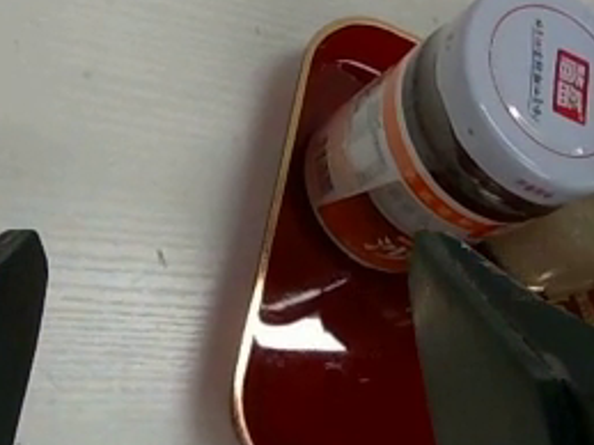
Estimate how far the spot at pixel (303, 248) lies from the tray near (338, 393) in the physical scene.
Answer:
0.047 metres.
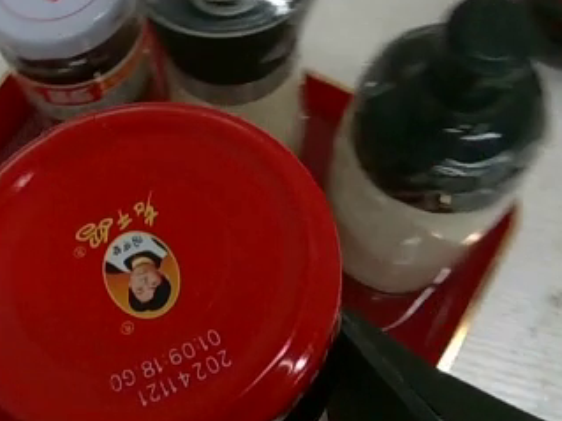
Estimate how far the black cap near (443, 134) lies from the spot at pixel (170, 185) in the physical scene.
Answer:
0.115 metres.
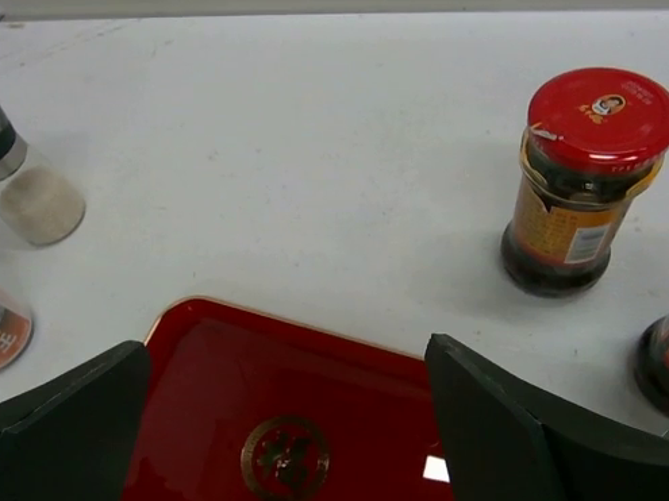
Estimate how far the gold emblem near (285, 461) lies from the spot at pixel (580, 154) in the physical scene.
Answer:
0.234 metres.
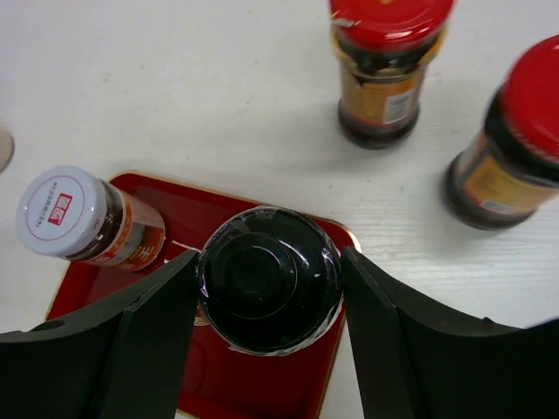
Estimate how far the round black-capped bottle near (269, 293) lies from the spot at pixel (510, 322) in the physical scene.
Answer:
0.216 metres.
